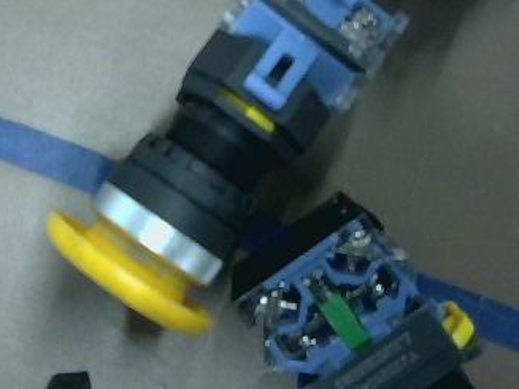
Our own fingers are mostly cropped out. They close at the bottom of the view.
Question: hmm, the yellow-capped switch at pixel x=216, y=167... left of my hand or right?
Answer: Left

